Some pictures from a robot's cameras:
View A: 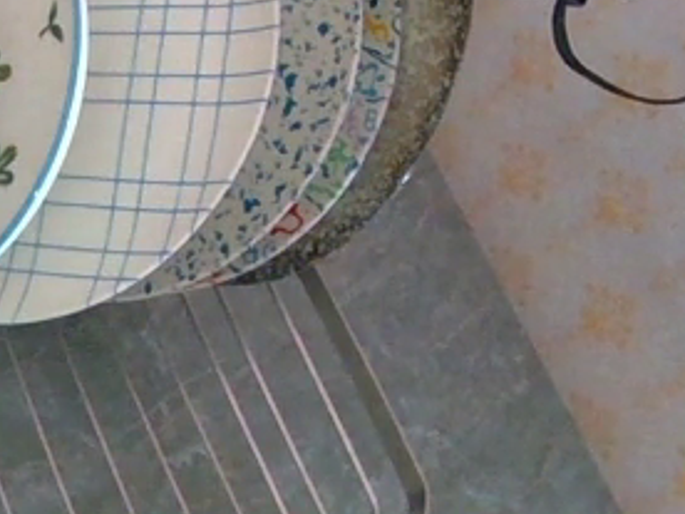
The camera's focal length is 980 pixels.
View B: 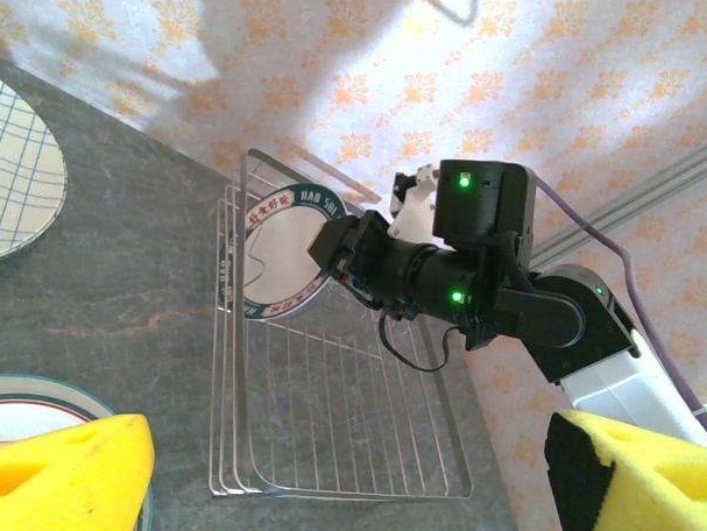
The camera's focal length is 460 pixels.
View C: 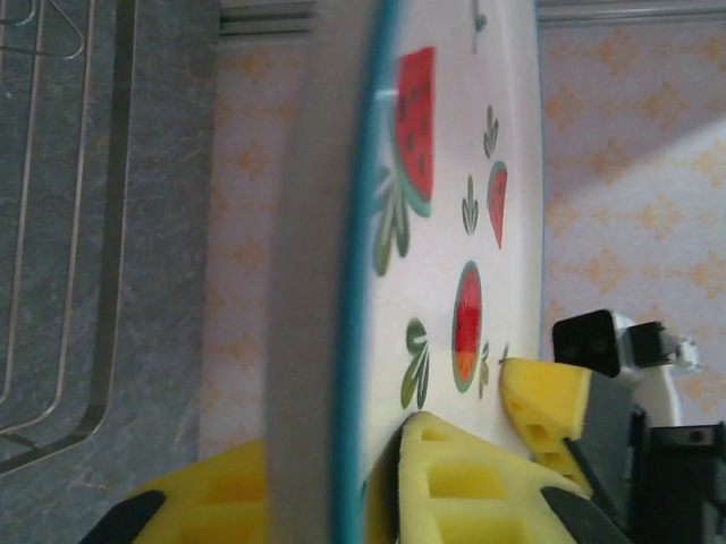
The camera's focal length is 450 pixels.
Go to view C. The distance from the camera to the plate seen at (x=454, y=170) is 13cm.
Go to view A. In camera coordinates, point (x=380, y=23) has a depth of 44cm.
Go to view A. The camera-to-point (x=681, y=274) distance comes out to 79cm.
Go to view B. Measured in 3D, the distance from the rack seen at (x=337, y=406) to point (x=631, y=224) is 66cm.
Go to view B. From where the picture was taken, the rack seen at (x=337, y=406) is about 60cm away.
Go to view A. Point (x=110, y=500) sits 50cm from the camera.
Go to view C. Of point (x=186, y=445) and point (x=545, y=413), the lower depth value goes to point (x=545, y=413).
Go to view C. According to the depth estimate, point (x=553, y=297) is 59cm from the camera.
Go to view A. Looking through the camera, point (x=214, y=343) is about 59cm away.
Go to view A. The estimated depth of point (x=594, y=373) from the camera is 84cm.
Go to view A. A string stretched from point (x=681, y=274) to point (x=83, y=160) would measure 52cm.
